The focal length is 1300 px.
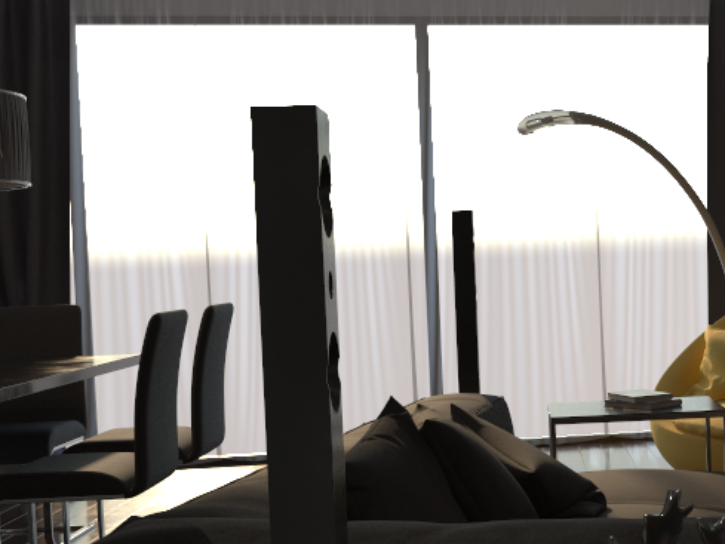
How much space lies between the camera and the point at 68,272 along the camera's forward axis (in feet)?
24.3

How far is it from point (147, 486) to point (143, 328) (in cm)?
339

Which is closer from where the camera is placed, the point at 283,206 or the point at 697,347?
the point at 283,206

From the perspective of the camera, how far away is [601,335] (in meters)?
7.52

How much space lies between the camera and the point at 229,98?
7602 millimetres

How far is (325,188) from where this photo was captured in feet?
5.19

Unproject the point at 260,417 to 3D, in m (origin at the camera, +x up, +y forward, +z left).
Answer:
(-0.82, 7.56, 0.56)

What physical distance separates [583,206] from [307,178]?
6.18 m

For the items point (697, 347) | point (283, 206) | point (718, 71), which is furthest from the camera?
point (718, 71)

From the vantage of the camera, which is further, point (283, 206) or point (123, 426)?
point (123, 426)

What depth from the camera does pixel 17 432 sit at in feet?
18.1

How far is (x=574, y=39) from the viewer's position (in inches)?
296

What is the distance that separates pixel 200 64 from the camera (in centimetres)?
757

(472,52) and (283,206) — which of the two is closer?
(283,206)

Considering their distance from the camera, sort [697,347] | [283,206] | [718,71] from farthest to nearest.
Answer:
1. [718,71]
2. [697,347]
3. [283,206]

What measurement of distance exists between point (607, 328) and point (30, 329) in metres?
3.20

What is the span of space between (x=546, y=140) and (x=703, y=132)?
36.4 inches

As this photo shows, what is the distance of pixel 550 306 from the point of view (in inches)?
296

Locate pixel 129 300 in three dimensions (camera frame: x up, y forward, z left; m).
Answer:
(-0.16, 7.55, 1.24)

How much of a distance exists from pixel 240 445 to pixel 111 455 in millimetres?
3026

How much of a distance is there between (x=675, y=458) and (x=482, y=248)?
2.31 m

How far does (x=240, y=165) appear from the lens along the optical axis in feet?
24.7

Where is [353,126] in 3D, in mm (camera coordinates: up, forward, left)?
(819, 7573, 37)
